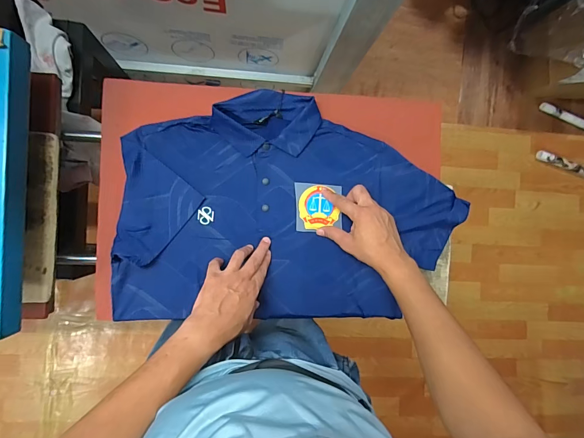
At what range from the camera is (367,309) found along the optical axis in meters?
0.603

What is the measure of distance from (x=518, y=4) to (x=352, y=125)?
1344mm

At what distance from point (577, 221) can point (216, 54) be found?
1.699 metres

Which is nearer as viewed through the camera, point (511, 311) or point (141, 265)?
point (141, 265)

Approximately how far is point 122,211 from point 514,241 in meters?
1.592

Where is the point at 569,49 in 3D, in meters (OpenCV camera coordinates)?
(1.053, -0.645, 1.294)

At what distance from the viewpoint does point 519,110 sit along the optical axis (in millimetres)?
1551

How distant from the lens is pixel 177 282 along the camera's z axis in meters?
0.581

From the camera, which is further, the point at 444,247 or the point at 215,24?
the point at 215,24

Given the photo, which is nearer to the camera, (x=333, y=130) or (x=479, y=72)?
(x=333, y=130)

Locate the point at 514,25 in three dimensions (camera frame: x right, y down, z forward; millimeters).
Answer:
(958, -834, 1467)

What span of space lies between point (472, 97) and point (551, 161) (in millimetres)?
460

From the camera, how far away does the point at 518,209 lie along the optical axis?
5.007ft

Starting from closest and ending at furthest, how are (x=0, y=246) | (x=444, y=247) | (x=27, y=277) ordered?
1. (x=0, y=246)
2. (x=27, y=277)
3. (x=444, y=247)

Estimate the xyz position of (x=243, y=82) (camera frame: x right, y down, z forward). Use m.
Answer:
(-0.189, -0.530, 1.319)

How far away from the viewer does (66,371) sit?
4.273ft

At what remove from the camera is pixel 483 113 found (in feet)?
4.977

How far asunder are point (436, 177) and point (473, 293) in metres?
1.085

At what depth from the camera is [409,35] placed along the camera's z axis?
1.460 m

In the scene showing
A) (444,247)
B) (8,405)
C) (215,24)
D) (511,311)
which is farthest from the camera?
(511,311)

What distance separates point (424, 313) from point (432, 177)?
0.926ft

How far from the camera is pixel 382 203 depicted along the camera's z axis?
2.022 ft

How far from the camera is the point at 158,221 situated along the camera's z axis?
0.578 metres
